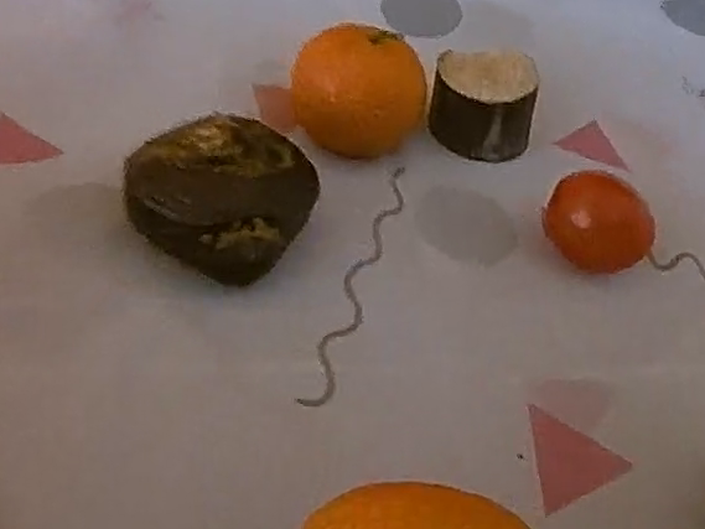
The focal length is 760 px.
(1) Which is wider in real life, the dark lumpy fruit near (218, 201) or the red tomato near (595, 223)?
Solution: the dark lumpy fruit
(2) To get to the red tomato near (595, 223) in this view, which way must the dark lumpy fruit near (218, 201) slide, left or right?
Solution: right
